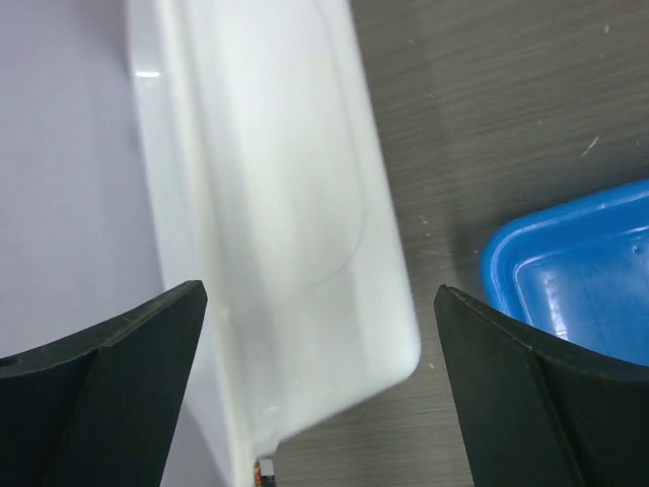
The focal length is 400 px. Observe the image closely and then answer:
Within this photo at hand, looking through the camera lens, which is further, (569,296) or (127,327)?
(569,296)

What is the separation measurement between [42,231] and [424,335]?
393 millimetres

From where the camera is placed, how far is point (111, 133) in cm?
43.7

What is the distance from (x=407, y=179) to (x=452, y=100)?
103 millimetres

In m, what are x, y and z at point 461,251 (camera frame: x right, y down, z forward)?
(0.155, 0.007, 0.448)

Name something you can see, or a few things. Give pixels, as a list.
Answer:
- white bin (274, 203)

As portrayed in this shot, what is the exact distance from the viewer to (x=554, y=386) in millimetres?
74

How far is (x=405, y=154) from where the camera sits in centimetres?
46.9

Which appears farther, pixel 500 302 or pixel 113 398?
pixel 500 302

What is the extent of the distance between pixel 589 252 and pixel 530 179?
3.80 inches

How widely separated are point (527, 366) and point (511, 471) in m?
0.027

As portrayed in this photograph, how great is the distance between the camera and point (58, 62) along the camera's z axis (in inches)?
15.28

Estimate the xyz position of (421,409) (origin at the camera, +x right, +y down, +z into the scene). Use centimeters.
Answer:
(11.1, 18.8, 45.4)

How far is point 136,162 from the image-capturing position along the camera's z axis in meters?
0.468

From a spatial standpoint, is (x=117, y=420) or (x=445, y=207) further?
(x=445, y=207)

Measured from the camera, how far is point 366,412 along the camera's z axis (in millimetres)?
471

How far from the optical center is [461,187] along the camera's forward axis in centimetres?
45.0

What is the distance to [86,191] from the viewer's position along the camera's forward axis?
0.390 metres
